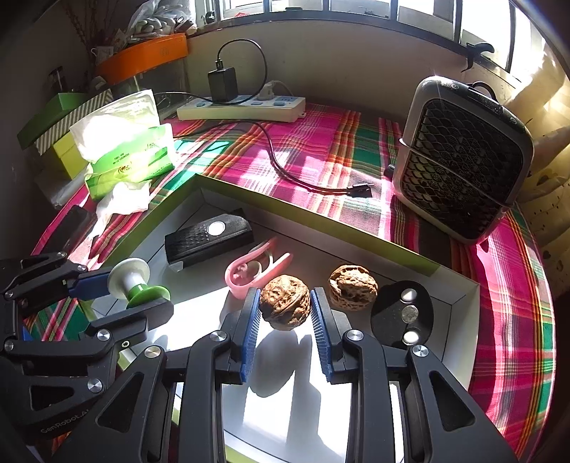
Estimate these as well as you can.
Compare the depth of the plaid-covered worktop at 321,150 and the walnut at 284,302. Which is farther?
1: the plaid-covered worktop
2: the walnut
1
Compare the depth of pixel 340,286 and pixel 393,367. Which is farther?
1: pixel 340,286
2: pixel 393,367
1
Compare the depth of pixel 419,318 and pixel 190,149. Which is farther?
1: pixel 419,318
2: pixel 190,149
2
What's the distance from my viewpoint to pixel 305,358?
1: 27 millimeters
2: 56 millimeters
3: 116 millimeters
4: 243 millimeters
3
